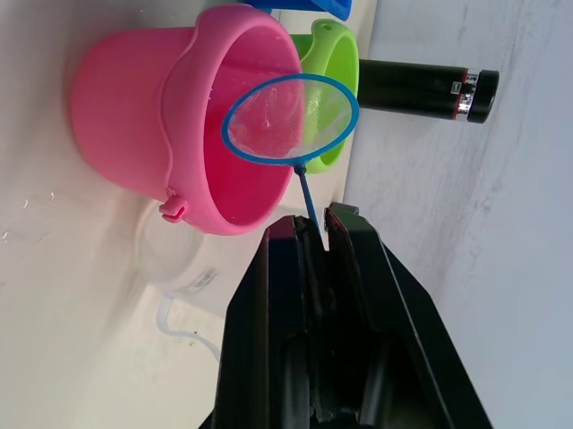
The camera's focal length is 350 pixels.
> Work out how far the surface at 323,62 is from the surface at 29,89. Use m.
Straight line: 0.175 meters.
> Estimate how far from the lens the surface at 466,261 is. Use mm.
698 millimeters.
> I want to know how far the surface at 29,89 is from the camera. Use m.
0.144 meters, roughly.
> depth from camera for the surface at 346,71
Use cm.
Its depth is about 29.8 centimeters.
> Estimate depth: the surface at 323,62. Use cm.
About 24.5 centimeters from the camera.
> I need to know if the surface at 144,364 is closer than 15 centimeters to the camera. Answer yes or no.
No
